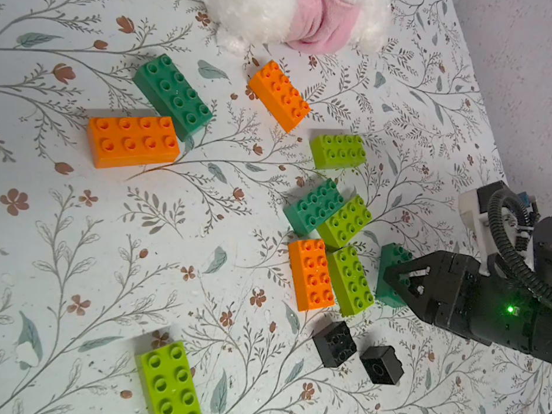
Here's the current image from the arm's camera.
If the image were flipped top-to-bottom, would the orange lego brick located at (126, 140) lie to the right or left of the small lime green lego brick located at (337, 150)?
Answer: left
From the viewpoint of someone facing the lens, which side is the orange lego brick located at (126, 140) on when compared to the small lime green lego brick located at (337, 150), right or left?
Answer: right
